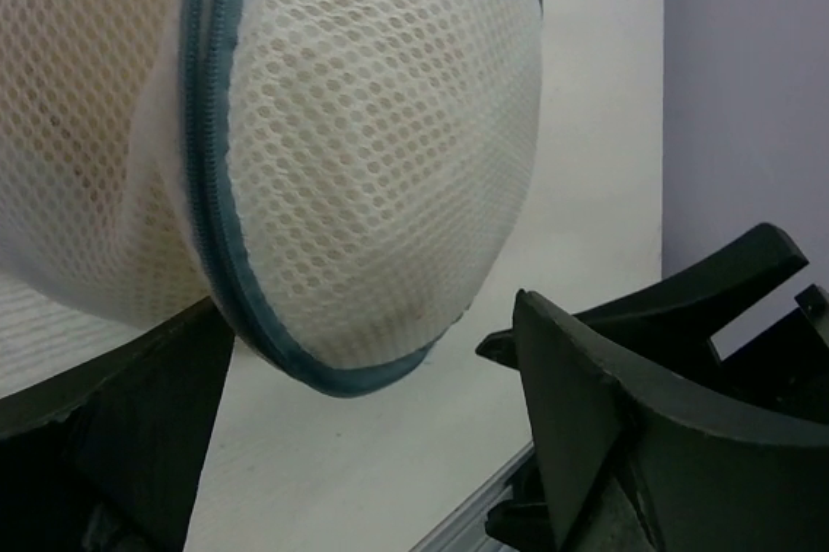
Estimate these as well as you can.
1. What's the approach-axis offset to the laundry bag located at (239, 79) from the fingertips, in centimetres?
0.6 centimetres
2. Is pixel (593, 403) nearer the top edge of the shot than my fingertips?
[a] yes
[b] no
b
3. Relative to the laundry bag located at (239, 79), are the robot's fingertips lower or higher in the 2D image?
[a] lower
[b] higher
a
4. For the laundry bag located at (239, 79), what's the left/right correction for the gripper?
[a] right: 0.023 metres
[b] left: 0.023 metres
b
